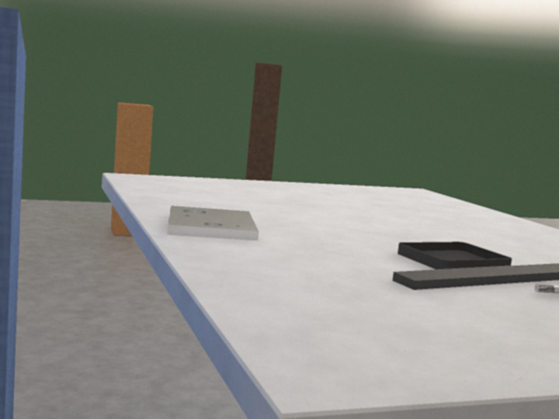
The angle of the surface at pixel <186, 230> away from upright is 1°.
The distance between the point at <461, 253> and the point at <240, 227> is 10.8 inches.
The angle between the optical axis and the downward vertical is 81°.
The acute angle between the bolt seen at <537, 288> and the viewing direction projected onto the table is 81°.
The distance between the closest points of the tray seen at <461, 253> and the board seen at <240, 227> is 6.6 inches.
